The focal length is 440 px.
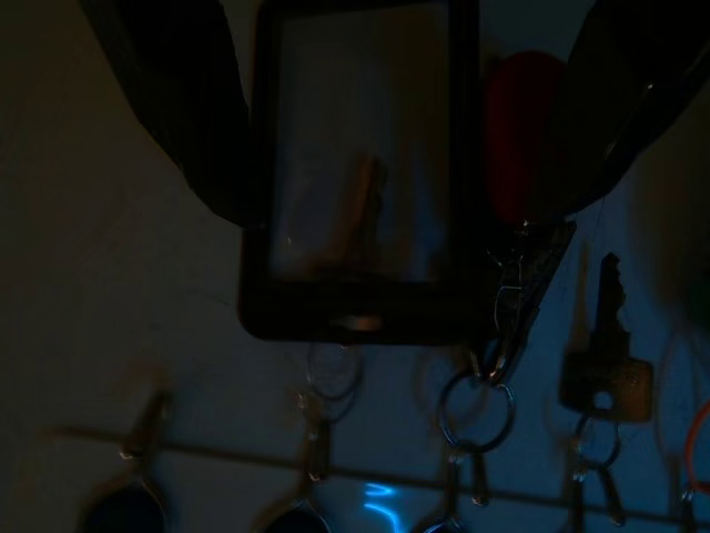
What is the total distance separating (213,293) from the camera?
0.468ft

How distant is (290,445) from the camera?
0.13 metres

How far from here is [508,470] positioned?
129 mm

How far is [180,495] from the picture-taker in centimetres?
13.1

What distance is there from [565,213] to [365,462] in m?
0.09

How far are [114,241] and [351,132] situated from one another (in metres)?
0.09

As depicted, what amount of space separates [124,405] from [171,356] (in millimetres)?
21

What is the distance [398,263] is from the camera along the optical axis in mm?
135

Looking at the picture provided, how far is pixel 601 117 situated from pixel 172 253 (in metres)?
0.13

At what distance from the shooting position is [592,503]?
127 mm

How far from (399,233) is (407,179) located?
1.8cm

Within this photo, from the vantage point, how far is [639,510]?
4.98 inches

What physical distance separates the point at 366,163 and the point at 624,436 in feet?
0.37

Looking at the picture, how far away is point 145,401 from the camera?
13.7 cm

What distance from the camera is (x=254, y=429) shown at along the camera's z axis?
134mm

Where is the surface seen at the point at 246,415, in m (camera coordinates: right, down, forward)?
(-0.034, 0.044, 0.135)

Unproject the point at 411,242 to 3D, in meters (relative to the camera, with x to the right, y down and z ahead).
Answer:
(0.017, -0.010, 0.135)

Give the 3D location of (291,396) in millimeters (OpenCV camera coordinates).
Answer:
(-20, 38, 136)
